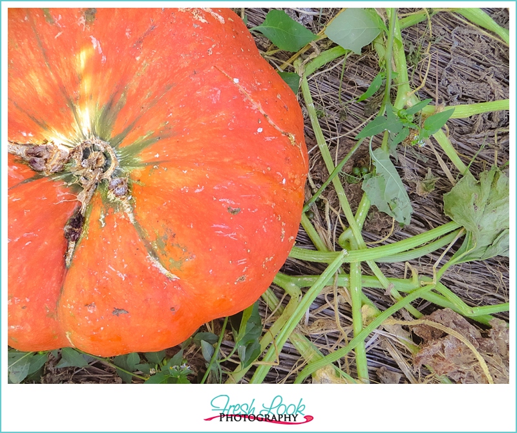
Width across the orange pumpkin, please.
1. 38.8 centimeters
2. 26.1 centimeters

1.

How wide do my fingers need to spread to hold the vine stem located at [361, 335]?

1.2 centimeters

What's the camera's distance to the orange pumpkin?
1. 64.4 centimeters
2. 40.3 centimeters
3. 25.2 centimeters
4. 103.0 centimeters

1.

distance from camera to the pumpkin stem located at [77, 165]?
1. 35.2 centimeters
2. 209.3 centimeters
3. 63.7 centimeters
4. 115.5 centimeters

3.

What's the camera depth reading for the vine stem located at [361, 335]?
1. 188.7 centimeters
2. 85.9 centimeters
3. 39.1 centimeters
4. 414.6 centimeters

2.

